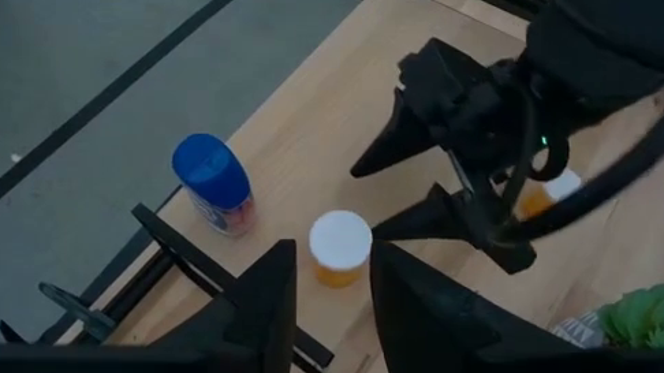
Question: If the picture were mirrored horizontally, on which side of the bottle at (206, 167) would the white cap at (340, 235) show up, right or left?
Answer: left

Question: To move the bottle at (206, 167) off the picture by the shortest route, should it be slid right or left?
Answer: left

